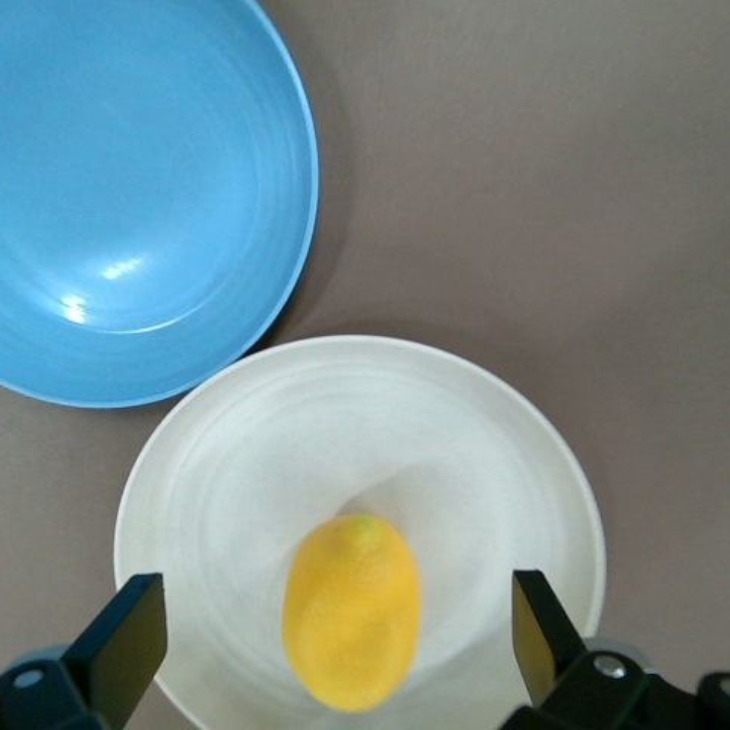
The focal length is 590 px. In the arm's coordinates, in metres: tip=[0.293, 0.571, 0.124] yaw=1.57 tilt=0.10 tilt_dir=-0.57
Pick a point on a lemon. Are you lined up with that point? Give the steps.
Lemon: pixel (352, 612)
Where the gripper would land: (364, 447)
Offset right in the picture: about -0.003 m
Offset up in the picture: about -0.049 m
Picture right, in the arm's axes = (cos(yaw), sin(yaw)) = (cos(1.57), sin(1.57)) = (0.001, 1.000)
Picture up, in the arm's axes = (-sin(yaw), cos(yaw)) = (-1.000, 0.001)
Move = offset right * picture right + offset up * picture up = -0.003 * (0.001, 1.000) + (-0.049) * (-1.000, 0.001) = (0.049, -0.003) m
Target = tip + move = (0.293, 0.571) + (0.049, -0.003) = (0.342, 0.568) m
Length of the move = sqrt(0.049^2 + (-0.003)^2) = 0.049 m
Lined up (within 0.02 m)? 0.049 >= 0.02, so no
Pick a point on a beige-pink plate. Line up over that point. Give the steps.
Beige-pink plate: pixel (496, 455)
Where the gripper would land: (364, 447)
Offset right in the picture: about 0.060 m
Offset up in the picture: about -0.001 m
Picture right, in the arm's axes = (cos(yaw), sin(yaw)) = (cos(1.57), sin(1.57)) = (0.001, 1.000)
Picture up, in the arm's axes = (-sin(yaw), cos(yaw)) = (-1.000, 0.001)
Move = offset right * picture right + offset up * picture up = 0.060 * (0.001, 1.000) + (-0.001) * (-1.000, 0.001) = (0.001, 0.060) m
Target = tip + move = (0.293, 0.571) + (0.001, 0.060) = (0.294, 0.631) m
Length of the move = sqrt(0.001^2 + 0.060^2) = 0.060 m
Already lined up (within 0.02 m)? 0.060 >= 0.02, so no
